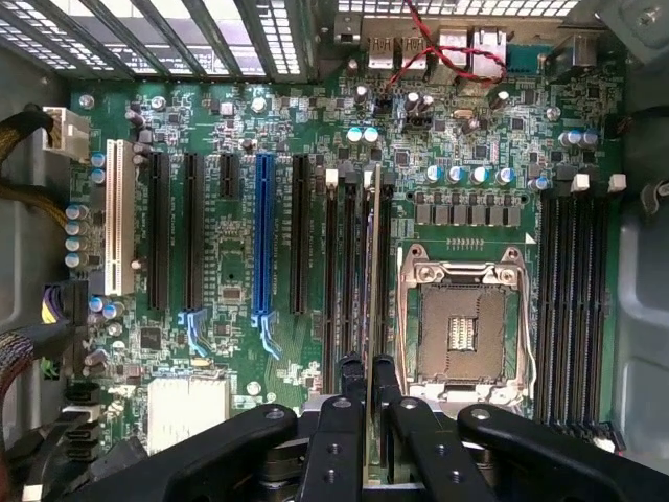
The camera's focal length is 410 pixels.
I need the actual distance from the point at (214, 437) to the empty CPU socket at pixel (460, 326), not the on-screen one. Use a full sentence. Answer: The Euclidean distance from the point at (214, 437) to the empty CPU socket at pixel (460, 326) measures 17.9 cm.
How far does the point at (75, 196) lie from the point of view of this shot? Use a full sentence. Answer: The camera's distance to the point at (75, 196) comes out to 23.8 cm.
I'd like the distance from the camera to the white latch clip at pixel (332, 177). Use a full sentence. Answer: The white latch clip at pixel (332, 177) has a depth from the camera of 21.9 cm.
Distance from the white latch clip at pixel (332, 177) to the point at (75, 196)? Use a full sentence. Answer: The real-world distance between the point at (75, 196) and the white latch clip at pixel (332, 177) is approximately 15.1 cm.
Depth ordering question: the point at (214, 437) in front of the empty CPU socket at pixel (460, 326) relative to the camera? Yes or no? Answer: Yes
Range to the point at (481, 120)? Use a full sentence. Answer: From where the picture was taken, the point at (481, 120) is about 23.6 cm away.
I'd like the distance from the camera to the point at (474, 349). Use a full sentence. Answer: The depth at the point at (474, 349) is 23.9 cm.
